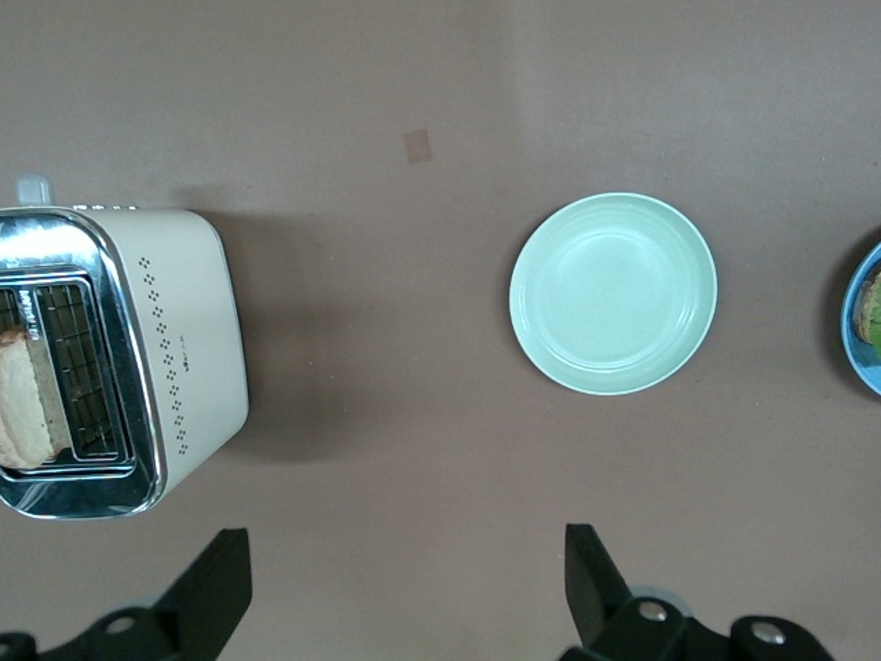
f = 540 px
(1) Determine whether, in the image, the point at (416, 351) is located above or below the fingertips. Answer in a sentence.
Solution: The point at (416, 351) appears above the fingertips in the image.
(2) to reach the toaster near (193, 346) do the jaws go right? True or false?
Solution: false
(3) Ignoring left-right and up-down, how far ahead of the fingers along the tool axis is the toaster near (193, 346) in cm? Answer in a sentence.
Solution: The toaster near (193, 346) is 30.7 centimeters ahead.
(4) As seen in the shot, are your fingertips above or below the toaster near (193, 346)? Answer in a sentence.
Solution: The fingertips appear below the toaster near (193, 346) in the shot.
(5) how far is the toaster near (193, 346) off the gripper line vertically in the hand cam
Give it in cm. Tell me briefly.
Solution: A correction of 2.7 centimeters up.
